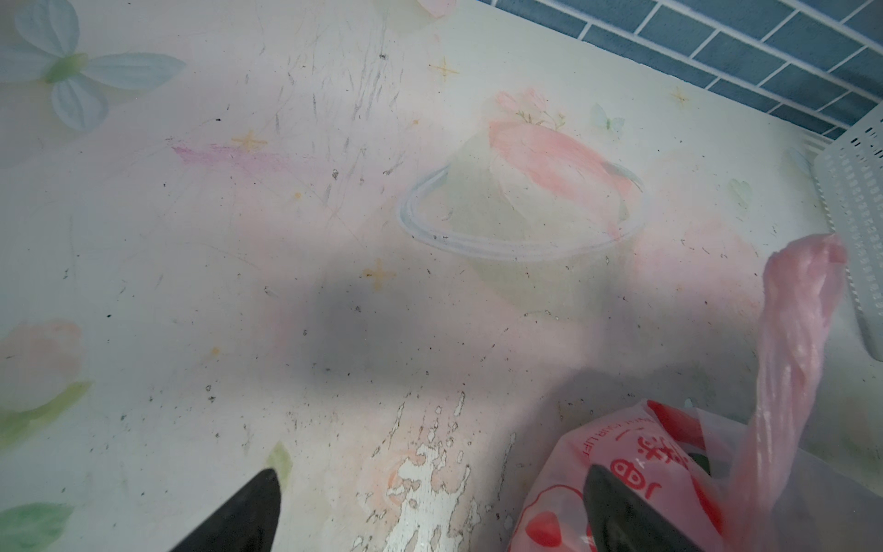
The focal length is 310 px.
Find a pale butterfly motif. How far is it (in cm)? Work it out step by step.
Pixel: (599, 119)
Edges: (590, 112), (622, 128)
Apparent span = √((622 − 590)² + (128 − 112)²) = 36 px
Actual span ≈ 4.3 cm
Distance from the camera = focal length × actual span ÷ apparent span = 310 × 4.3 ÷ 36 = 37.0 cm
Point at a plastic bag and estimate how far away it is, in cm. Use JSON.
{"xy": [651, 439], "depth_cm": 18.3}
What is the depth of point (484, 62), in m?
0.335
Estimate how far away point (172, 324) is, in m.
0.189
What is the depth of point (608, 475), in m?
0.084
